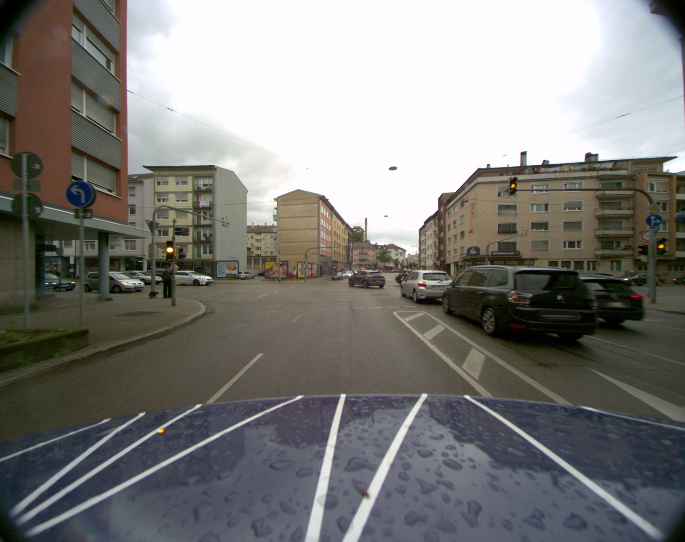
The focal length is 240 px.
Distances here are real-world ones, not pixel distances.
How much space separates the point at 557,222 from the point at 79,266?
75075 mm

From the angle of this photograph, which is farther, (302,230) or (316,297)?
(302,230)

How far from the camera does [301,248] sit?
54.3 meters

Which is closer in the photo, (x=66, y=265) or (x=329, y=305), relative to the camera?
(x=329, y=305)

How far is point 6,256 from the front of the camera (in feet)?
25.2

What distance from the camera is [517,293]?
4.80m

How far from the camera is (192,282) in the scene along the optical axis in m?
23.8

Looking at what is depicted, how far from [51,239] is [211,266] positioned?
89.8 ft

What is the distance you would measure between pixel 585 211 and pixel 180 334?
163 feet

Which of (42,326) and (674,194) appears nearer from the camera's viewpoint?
(42,326)

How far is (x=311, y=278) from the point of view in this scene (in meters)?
44.8

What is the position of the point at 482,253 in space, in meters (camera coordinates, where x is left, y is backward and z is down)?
(-21.31, -36.81, -3.06)

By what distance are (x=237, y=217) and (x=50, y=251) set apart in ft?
117

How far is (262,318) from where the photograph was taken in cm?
900

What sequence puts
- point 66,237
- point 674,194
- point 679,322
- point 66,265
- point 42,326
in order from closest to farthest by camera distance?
point 42,326
point 679,322
point 66,237
point 674,194
point 66,265

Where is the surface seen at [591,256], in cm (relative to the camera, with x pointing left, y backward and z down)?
(-3582, -3478, -249)

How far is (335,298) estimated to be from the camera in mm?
14128

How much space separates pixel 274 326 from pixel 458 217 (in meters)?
47.1

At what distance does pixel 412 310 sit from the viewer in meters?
9.41

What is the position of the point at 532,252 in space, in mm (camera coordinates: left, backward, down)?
(-28151, -35820, -3215)

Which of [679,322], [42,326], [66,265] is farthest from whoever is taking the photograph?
[66,265]

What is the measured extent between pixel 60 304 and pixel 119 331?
242 inches

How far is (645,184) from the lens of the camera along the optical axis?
108ft
